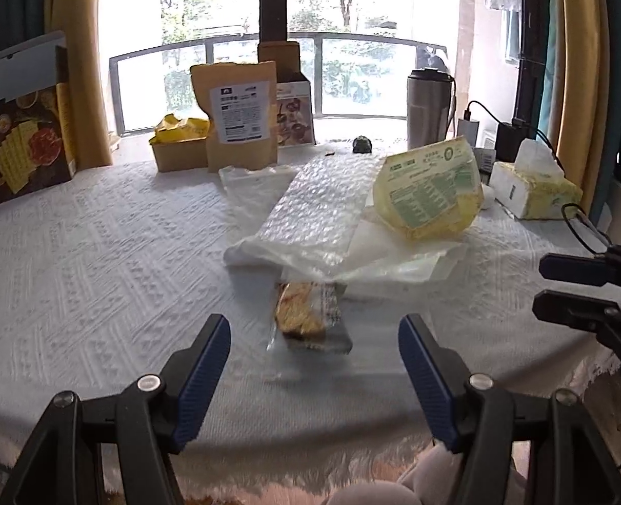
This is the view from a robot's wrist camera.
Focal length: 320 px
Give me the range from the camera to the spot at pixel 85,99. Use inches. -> 20.4 in
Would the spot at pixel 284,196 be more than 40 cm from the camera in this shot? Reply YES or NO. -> NO
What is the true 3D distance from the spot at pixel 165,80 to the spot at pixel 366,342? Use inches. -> 94.2 in
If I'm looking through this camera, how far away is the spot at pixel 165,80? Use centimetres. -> 188.2 cm
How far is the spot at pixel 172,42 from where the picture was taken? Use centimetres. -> 173.3 cm
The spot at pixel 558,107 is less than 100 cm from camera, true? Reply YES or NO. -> YES
